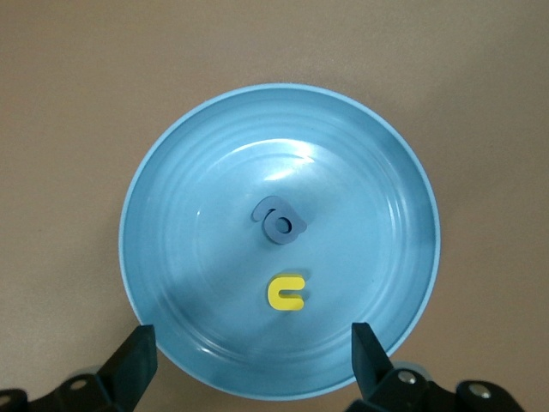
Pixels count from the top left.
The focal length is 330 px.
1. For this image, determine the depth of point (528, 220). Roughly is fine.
It's about 23 centimetres away.
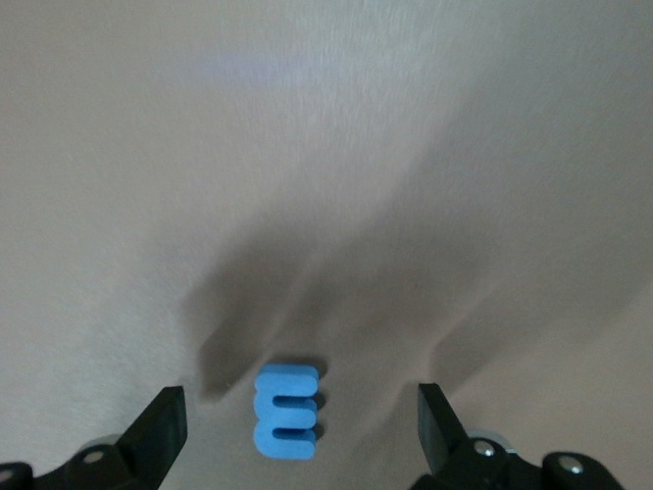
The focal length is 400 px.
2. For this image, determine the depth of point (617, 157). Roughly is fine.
It's about 14 centimetres away.
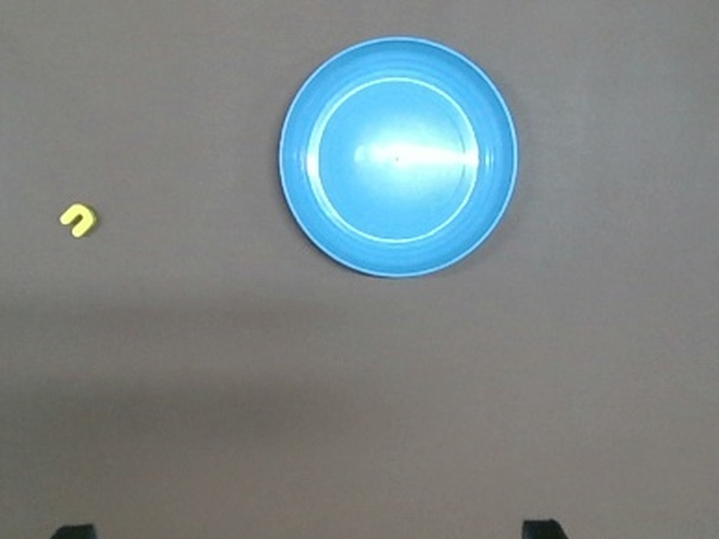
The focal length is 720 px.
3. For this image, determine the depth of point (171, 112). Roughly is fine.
It's about 61 centimetres away.
